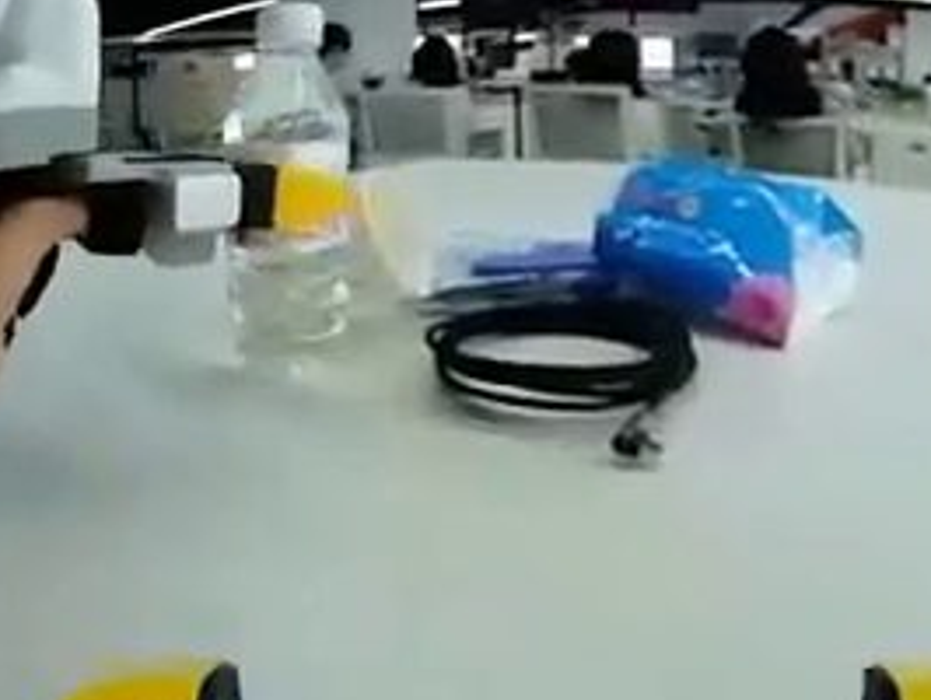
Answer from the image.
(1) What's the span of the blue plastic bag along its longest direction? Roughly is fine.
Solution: 16 centimetres
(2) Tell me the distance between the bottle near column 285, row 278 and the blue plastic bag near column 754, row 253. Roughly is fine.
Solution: 24 centimetres
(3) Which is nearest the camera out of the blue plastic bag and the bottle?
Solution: the bottle
